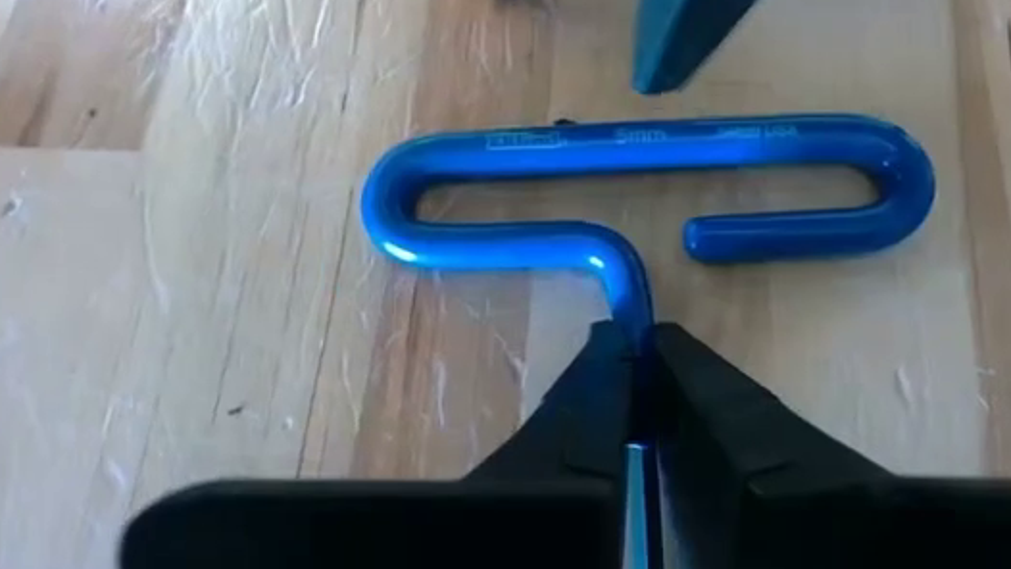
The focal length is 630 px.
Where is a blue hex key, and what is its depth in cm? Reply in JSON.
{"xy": [862, 143], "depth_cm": 10.0}
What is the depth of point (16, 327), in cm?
10.5
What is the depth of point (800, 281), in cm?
9.9
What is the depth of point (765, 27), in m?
0.110
